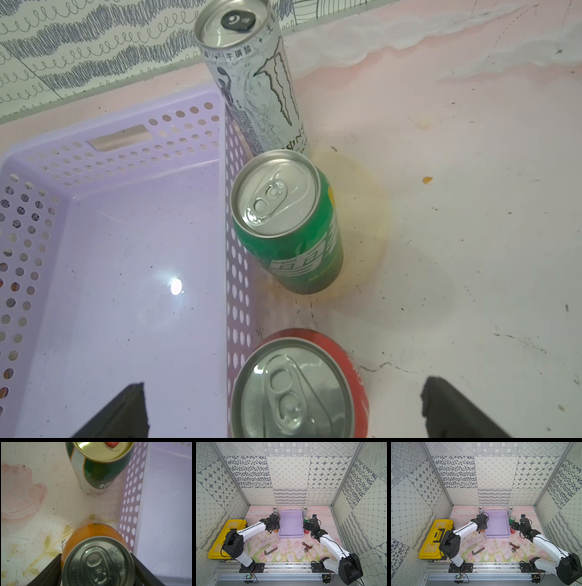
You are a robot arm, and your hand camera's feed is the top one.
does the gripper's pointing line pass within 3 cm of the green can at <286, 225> yes
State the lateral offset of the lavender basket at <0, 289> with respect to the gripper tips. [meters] It's 0.273 m left.
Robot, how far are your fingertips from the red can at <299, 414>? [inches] Something like 1.5 in.
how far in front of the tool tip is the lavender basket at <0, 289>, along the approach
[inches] Around 6.5 in to go.
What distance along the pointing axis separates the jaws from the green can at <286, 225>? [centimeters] 8.4 cm along the approach axis.
